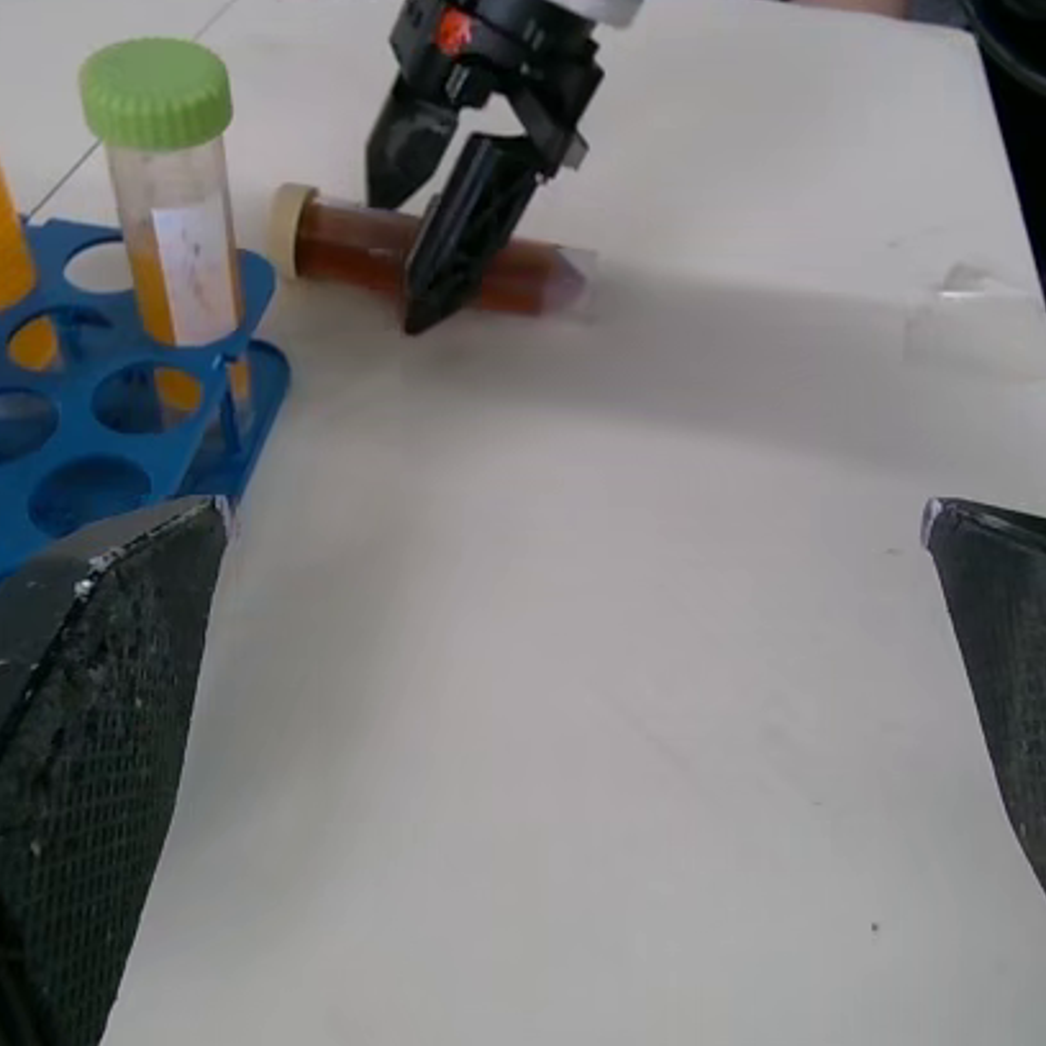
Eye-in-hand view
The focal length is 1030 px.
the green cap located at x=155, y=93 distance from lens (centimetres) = 23.5
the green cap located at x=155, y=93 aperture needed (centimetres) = 3.3
